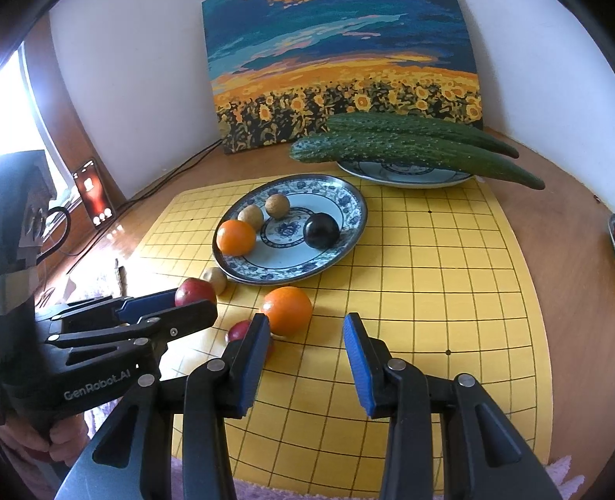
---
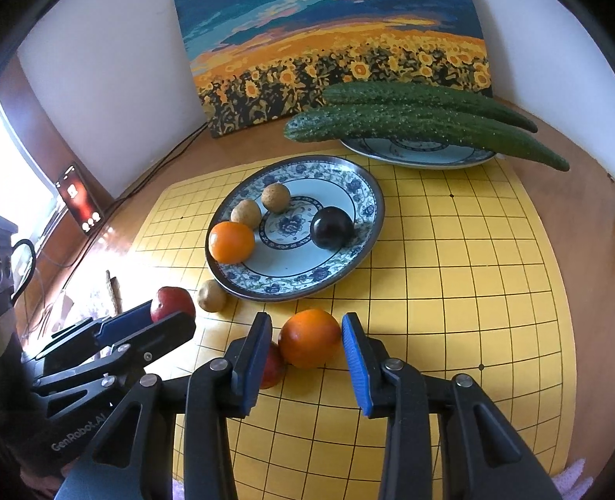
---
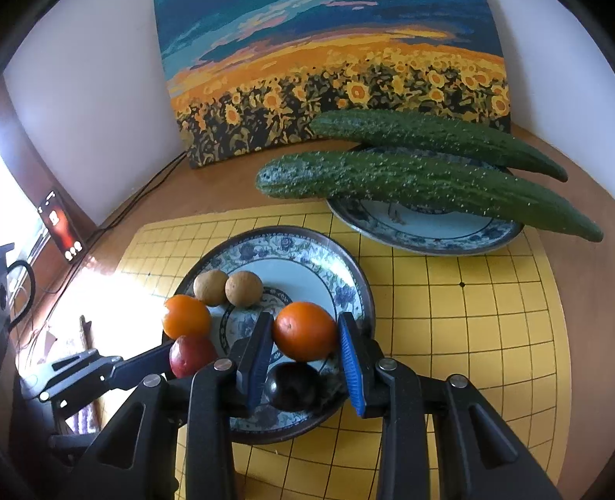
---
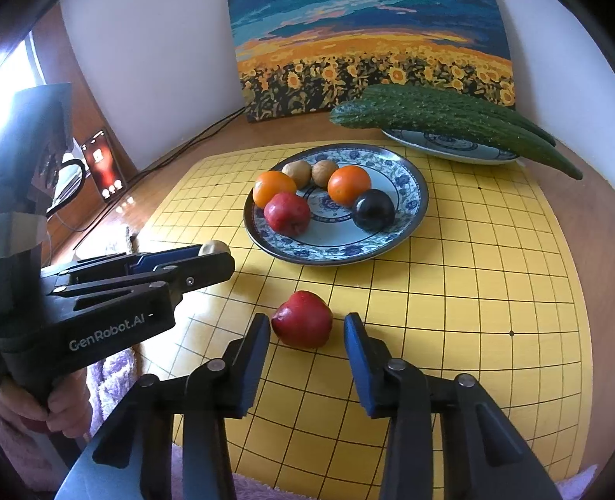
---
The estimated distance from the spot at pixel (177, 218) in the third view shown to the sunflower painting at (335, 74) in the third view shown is 269 millimeters.
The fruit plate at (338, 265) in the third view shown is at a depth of 153 millimeters.
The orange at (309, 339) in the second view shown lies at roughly 110 millimeters from the camera.
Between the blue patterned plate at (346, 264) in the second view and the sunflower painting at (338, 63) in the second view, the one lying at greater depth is the sunflower painting.
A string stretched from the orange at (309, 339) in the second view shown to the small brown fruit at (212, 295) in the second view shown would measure 83 millimeters.
